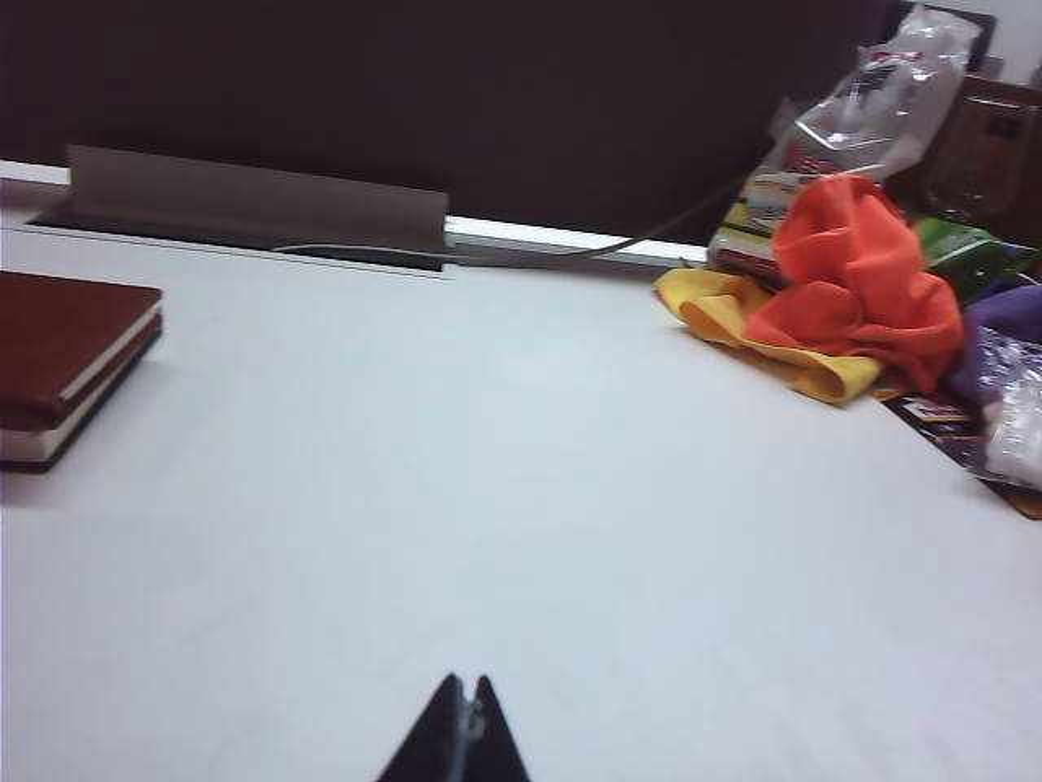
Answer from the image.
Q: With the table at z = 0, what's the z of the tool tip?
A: 162 millimeters.
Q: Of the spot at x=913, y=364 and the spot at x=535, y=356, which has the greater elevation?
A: The spot at x=913, y=364.
